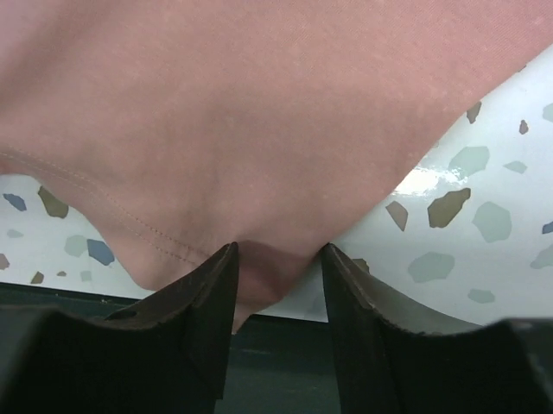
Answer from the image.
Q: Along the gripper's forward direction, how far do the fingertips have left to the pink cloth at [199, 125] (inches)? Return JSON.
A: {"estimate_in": 1.2}
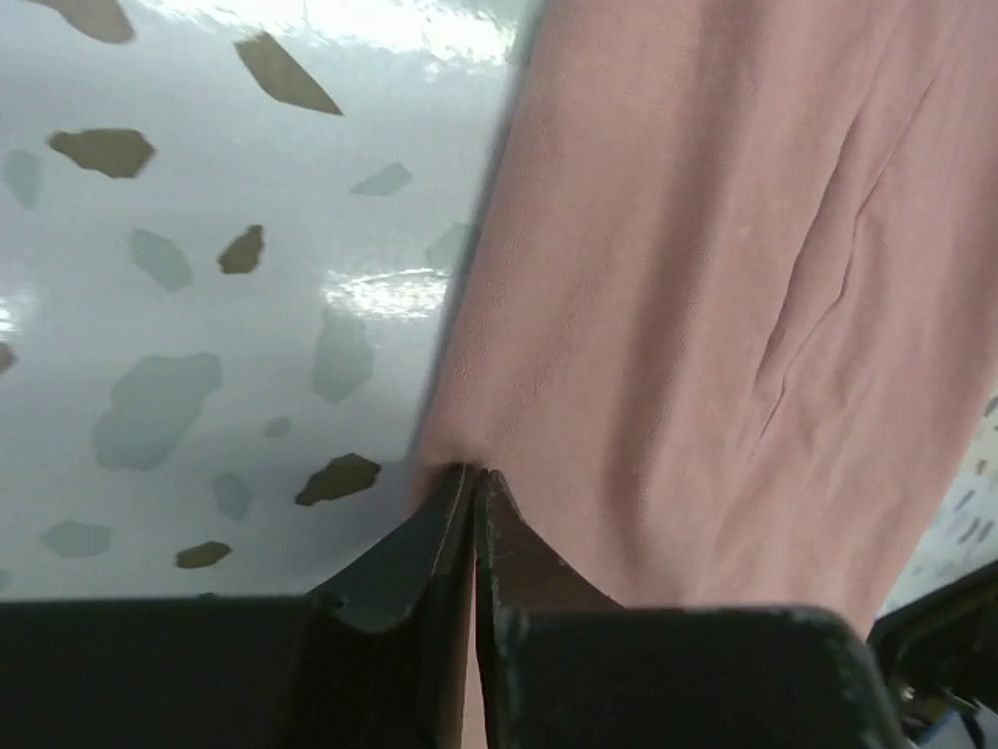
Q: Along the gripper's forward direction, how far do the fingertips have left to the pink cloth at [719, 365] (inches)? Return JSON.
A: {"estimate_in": 1.6}
